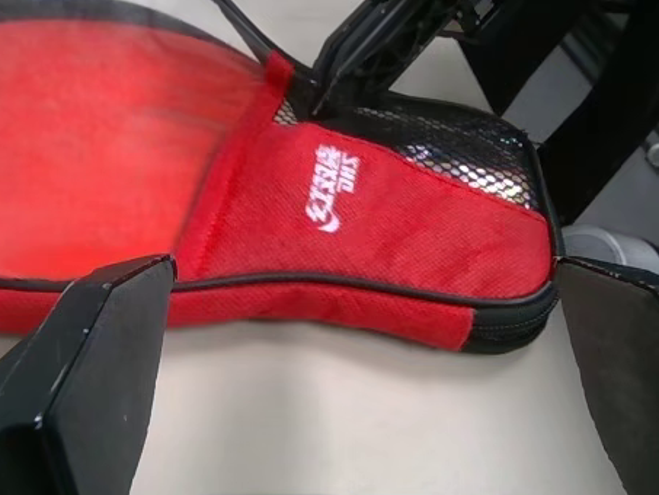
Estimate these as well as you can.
Query: Quick one: how much further out is the spot at pixel column 352, row 443 than the spot at pixel column 48, row 406? Answer in mm. A rough figure will do. Write numbers in words.
Result: one hundred nineteen millimetres
Query: Range to the spot at pixel column 457, row 149? Answer in mm. A rough figure will do. Write numbers in words.
Result: two hundred fifty millimetres
Query: I'd like the distance from the camera to the spot at pixel column 346, row 98. Answer in mm. A rough figure will do. Write numbers in words.
Result: two hundred forty-five millimetres
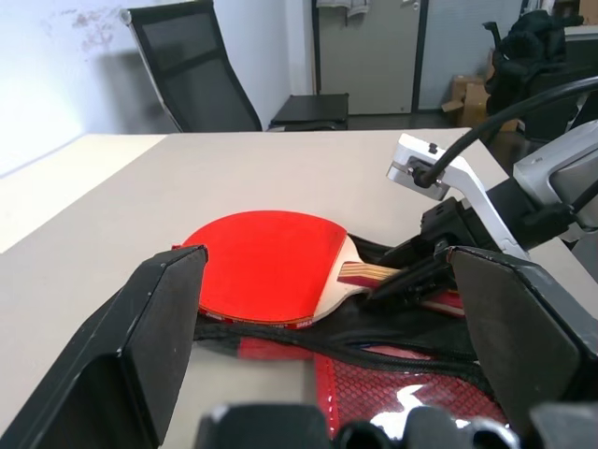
Query: Quick one: how much further out is the spot at pixel column 367, row 226 than the spot at pixel column 325, row 319? Answer in mm. A rough figure will do. Write numbers in words.
Result: one hundred thirty-two millimetres
Query: Range to the spot at pixel column 514, row 246? Answer in mm. A rough figure will do. Write numbers in words.
Result: two hundred twenty millimetres
Query: I'd like the distance from the camera to the spot at pixel column 252, row 331. Answer in mm. A rough figure will do. Write numbers in words.
Result: two hundred seventy-one millimetres
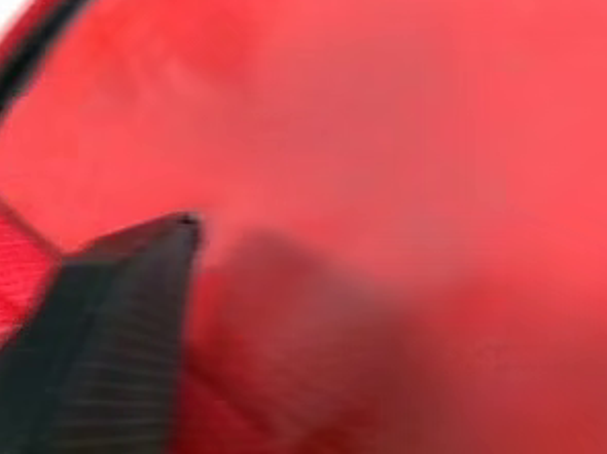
Query: Quick one: how much further out is the spot at pixel column 505, row 272 than the spot at pixel column 108, row 257? Answer in mm. A rough figure will do. Write numbers in words.
Result: twenty-four millimetres
Query: Range to the spot at pixel column 42, row 91? Answer in mm. A rough figure will do. Write numbers in words.
Result: one hundred thirty-three millimetres
Query: I'd like the distance from the camera to the spot at pixel column 344, row 33. Answer in mm. A rough figure will do. Write numbers in words.
Result: one hundred twenty-six millimetres
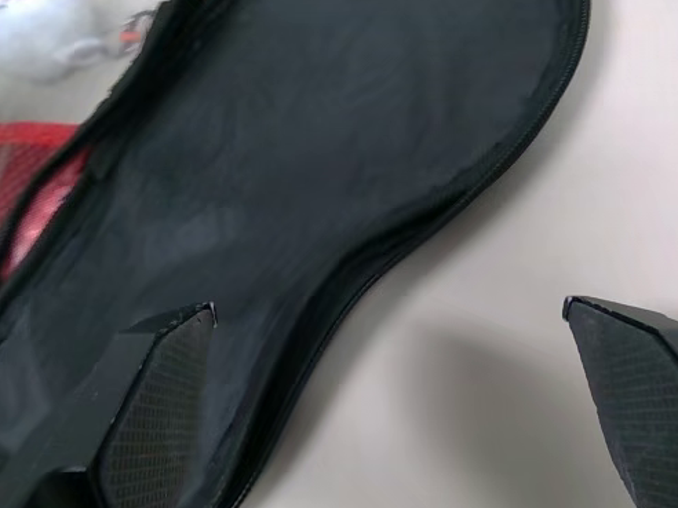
Query: Quick one: how much further out is the spot at pixel column 58, row 285 than the spot at pixel column 99, row 388? Answer in mm. A rough figure will do. Write numbers in words.
Result: one hundred thirty millimetres
Query: Range to the spot at pixel column 228, row 205? Answer in mm. A rough figure will do. Write numbers in words.
Result: one hundred eighty-one millimetres
Query: I'd like the distance from the camera to the spot at pixel column 401, row 398. Answer in mm. A rough figure will do. Write numbers in words.
Result: one hundred forty-two millimetres
